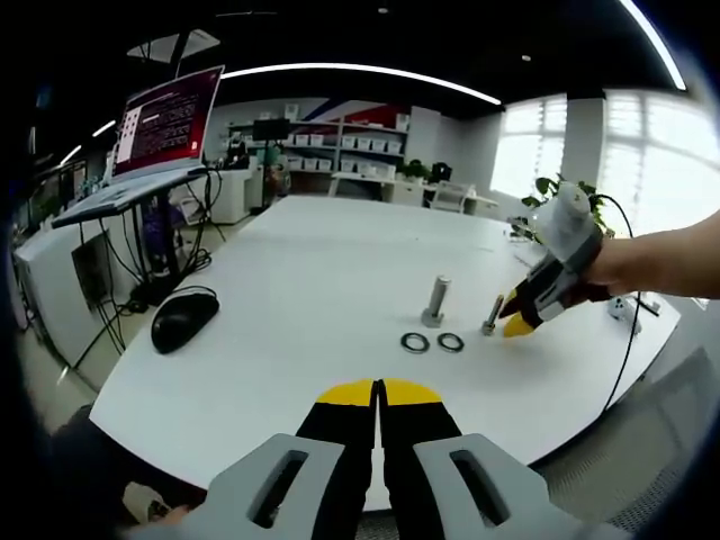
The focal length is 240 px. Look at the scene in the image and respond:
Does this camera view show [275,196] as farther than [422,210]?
Yes

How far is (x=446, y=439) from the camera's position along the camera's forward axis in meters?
0.060

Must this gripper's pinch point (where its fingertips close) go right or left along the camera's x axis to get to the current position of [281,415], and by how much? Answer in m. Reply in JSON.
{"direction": "left", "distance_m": 0.076}

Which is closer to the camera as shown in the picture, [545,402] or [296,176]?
[545,402]

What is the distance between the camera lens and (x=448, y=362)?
25.0cm

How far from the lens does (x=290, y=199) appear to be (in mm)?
1008

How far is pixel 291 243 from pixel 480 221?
0.998 m

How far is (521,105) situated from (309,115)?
4.323 m

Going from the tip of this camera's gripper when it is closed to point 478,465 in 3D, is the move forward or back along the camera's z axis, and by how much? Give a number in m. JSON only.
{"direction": "back", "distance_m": 0.080}

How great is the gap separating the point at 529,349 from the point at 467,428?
6.88 inches

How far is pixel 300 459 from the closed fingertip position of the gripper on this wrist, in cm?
7.4

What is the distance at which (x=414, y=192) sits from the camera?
289.2 cm

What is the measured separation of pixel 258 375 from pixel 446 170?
4011 millimetres

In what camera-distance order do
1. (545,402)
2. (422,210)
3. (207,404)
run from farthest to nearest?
(422,210), (545,402), (207,404)

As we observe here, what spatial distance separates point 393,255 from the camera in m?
0.522

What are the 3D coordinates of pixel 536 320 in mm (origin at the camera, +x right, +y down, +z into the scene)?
(197, 56, 237)

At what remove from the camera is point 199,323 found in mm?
231

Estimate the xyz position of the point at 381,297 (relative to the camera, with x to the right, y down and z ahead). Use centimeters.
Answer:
(1.2, 3.6, 36.2)

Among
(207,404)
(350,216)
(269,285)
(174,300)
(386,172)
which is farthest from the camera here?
(386,172)

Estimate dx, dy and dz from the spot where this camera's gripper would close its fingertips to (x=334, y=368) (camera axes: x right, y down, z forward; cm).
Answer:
(-3.7, 4.6, 10.3)

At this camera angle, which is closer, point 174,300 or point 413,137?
point 174,300

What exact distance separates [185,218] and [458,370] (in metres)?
2.196

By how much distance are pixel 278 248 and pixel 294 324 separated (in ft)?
0.854

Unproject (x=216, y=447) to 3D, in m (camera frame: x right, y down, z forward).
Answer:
(-0.126, 0.139, 0.120)

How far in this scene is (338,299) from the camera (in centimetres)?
34.3

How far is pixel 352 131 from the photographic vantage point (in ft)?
14.952

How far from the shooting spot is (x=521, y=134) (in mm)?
2683
